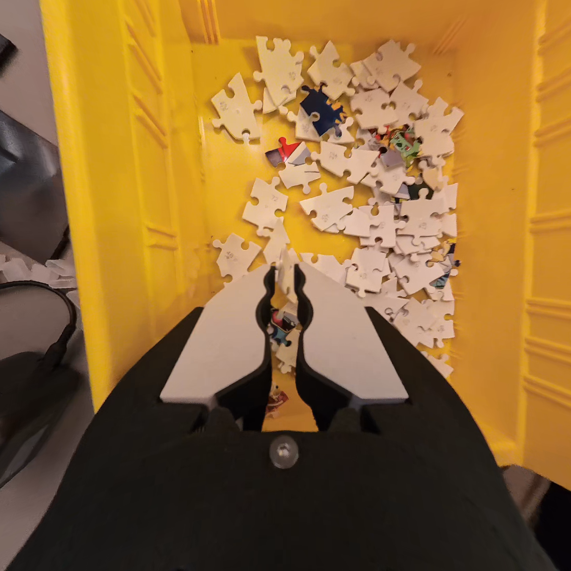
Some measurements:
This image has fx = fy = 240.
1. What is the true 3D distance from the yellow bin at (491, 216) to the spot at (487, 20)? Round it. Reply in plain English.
The distance from the yellow bin at (491, 216) to the spot at (487, 20) is 12 cm.
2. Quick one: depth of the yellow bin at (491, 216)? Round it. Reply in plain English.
The yellow bin at (491, 216) has a depth from the camera of 15 cm.
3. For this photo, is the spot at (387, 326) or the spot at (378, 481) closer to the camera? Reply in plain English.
Weighing the spot at (387, 326) against the spot at (378, 481) for camera distance, the nearer is the spot at (378, 481).
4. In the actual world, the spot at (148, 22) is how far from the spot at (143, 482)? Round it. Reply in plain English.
The distance separating the spot at (148, 22) and the spot at (143, 482) is roughly 16 cm.
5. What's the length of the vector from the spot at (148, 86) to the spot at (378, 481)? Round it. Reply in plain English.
The spot at (378, 481) lies at a distance from the spot at (148, 86) of about 15 cm.
